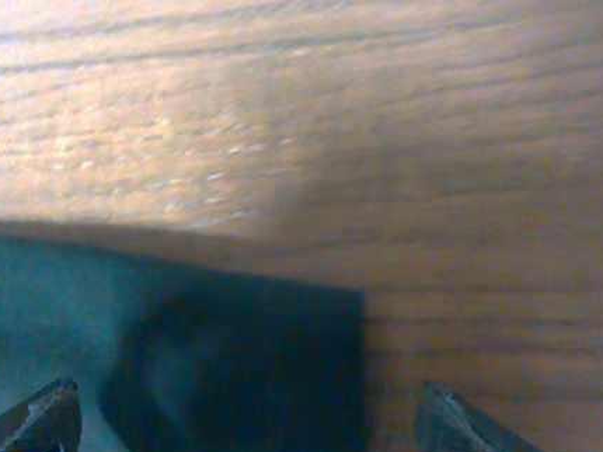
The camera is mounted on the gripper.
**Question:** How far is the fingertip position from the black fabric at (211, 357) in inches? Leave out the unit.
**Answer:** 1

